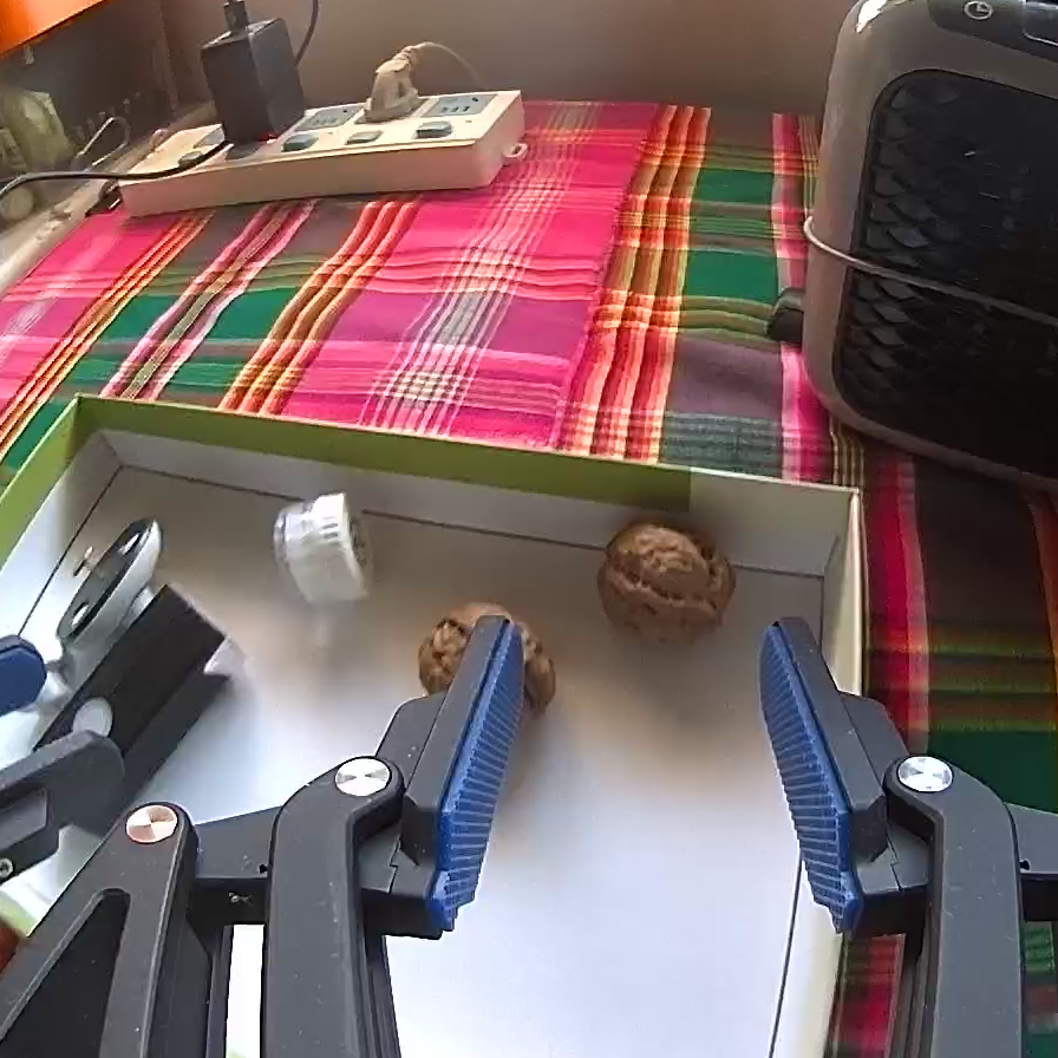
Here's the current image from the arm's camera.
Turned a quarter turn clockwise, would the walnut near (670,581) sit above the power strip in the picture?
(1) yes (2) no
(2) no
If both were the same real size, which would look smaller in the photo: the walnut or the power strip?
(1) the power strip (2) the walnut
(1) the power strip
Imagine looking back at the camera from the far side of the scene. Would the walnut be on your right or left compared to the power strip?
(1) left (2) right
(1) left
If this scene were split into depth-ordered layers for compositing, would the layer for the walnut sit below the layer for the power strip?
(1) yes (2) no
(2) no
